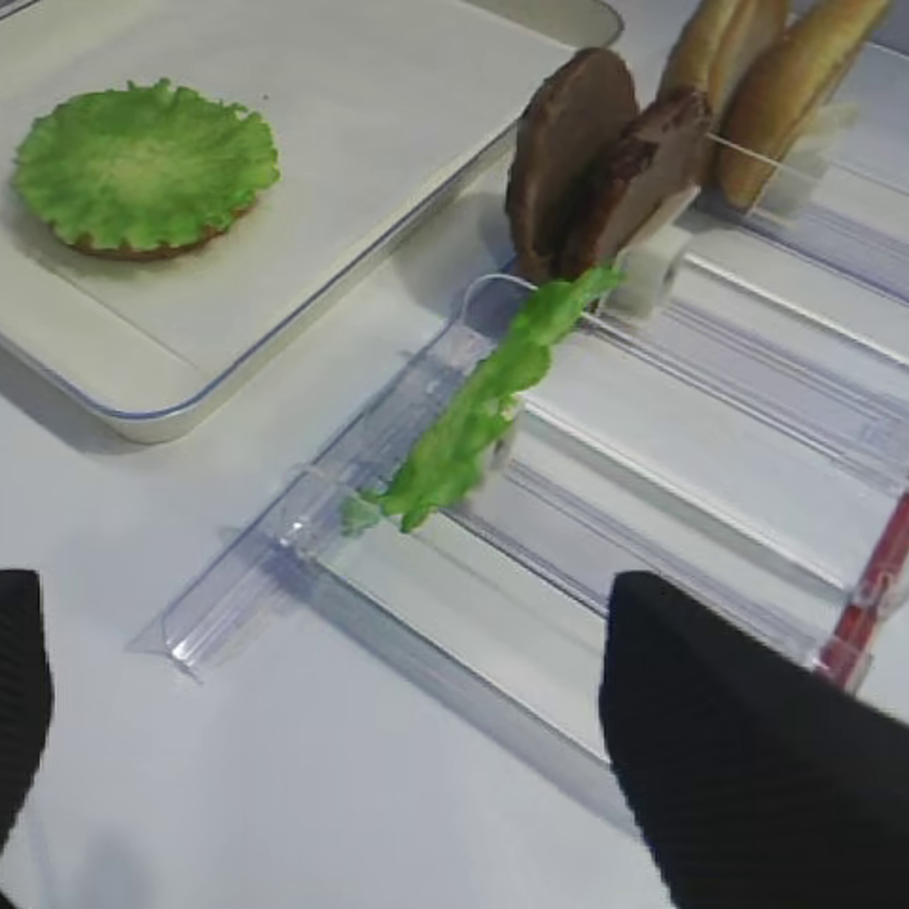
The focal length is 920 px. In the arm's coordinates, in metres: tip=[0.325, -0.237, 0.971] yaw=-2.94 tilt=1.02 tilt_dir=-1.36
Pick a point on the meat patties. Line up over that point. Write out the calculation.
Meat patties: at (603, 160)
Where the gripper would land: (326, 881)
Offset right in the image ≈ 0.096 m
Offset up in the image ≈ 0.218 m
Image right, in the arm's axes = (cos(yaw), sin(yaw)) = (cos(-2.94), sin(-2.94)) = (-0.980, -0.200)
Image up, in the arm's axes = (-sin(yaw), cos(yaw)) = (0.200, -0.980)
Move = offset right × image right + offset up × image up = 0.096 × (-0.980, -0.200) + 0.218 × (0.200, -0.980) = (-0.050, -0.233) m
New position = tip + move = (0.325, -0.237) + (-0.050, -0.233) = (0.275, -0.470) m
Length of the move = √((-0.050)² + (-0.233)²) = 0.238 m
Already lined up (within 0.02 m)? 0.238 ≥ 0.02, so no
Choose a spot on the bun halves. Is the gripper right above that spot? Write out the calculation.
Bun halves: at (773, 65)
Where the gripper would land: (326, 881)
Offset right in the image ≈ 0.177 m
Offset up in the image ≈ 0.287 m
Image right, in the arm's axes = (cos(yaw), sin(yaw)) = (cos(-2.94), sin(-2.94)) = (-0.980, -0.200)
Image up, in the arm's axes = (-sin(yaw), cos(yaw)) = (0.200, -0.980)
Move = offset right × image right + offset up × image up = 0.177 × (-0.980, -0.200) + 0.287 × (0.200, -0.980) = (-0.116, -0.317) m
New position = tip + move = (0.325, -0.237) + (-0.116, -0.317) = (0.209, -0.554) m
Length of the move = √((-0.116)² + (-0.317)²) = 0.338 m
Lined up (within 0.02 m)? 0.338 ≥ 0.02, so no
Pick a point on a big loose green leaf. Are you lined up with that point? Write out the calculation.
Big loose green leaf: at (480, 406)
Where the gripper would land: (326, 881)
Offset right in the image ≈ 0.040 m
Offset up in the image ≈ 0.102 m
Image right, in the arm's axes = (cos(yaw), sin(yaw)) = (cos(-2.94), sin(-2.94)) = (-0.980, -0.200)
Image up, in the arm's axes = (-sin(yaw), cos(yaw)) = (0.200, -0.980)
Move = offset right × image right + offset up × image up = 0.040 × (-0.980, -0.200) + 0.102 × (0.200, -0.980) = (-0.019, -0.108) m
New position = tip + move = (0.325, -0.237) + (-0.019, -0.108) = (0.306, -0.345) m
Length of the move = √((-0.019)² + (-0.108)²) = 0.110 m
Lined up (within 0.02 m)? 0.110 ≥ 0.02, so no
